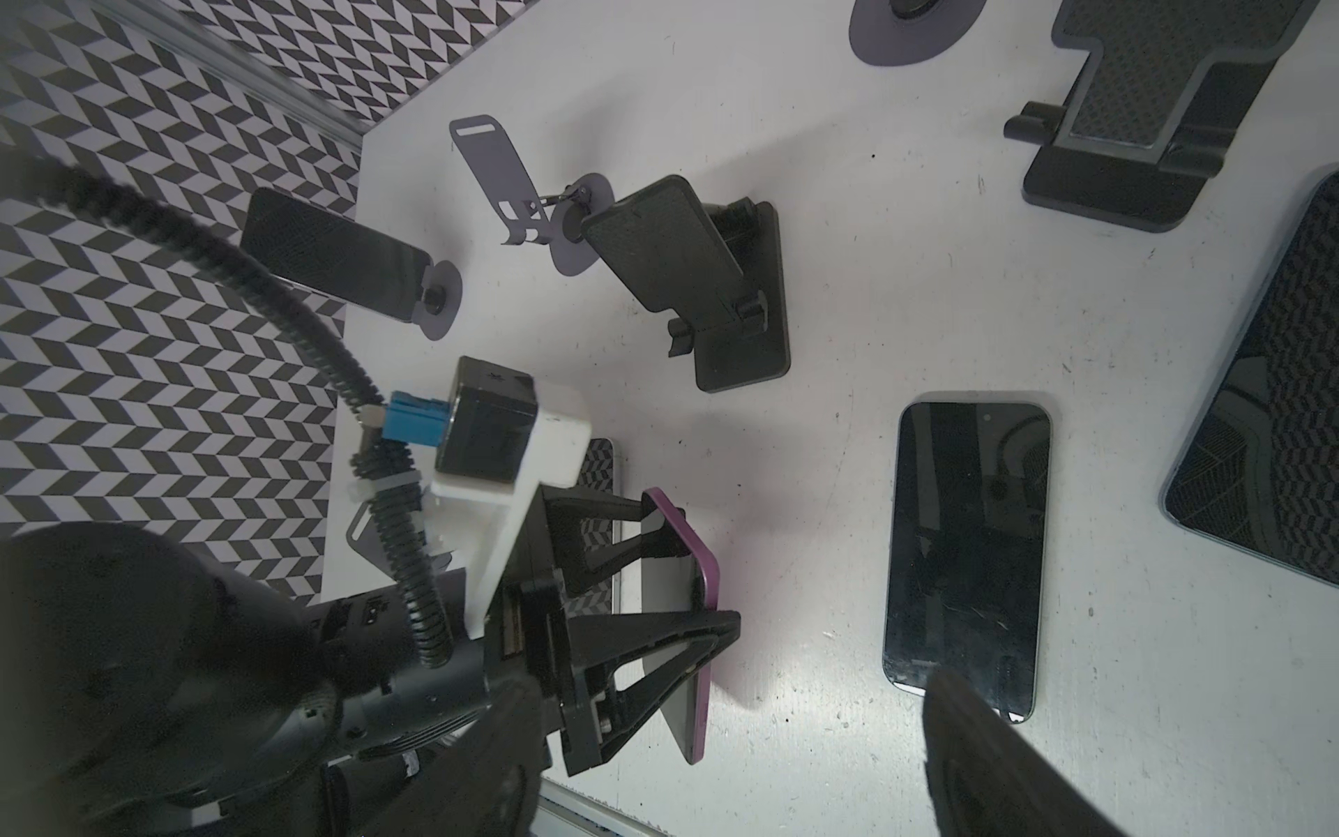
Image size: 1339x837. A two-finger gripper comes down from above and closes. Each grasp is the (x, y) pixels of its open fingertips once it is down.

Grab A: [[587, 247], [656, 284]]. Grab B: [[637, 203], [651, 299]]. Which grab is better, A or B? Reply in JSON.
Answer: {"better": "B", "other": "slips"}

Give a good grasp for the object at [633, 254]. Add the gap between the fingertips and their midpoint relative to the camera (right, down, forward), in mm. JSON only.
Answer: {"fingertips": [[600, 269], [730, 208]], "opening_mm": 89, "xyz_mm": [-31, -104, 255]}

